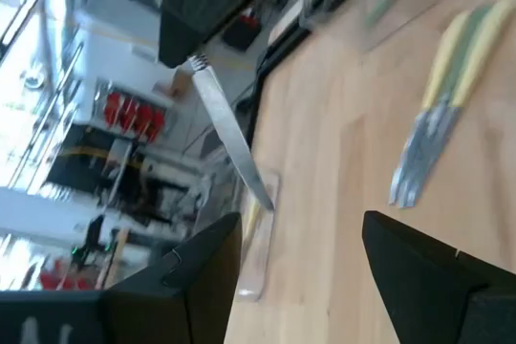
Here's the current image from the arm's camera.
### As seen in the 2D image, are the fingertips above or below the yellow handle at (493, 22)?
In the 2D image, the fingertips are below the yellow handle at (493, 22).

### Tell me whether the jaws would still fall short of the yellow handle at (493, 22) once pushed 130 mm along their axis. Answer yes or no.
Yes.

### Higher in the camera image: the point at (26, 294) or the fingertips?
The fingertips are higher in the camera image.

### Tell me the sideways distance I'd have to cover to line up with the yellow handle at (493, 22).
Maybe 209 mm right.

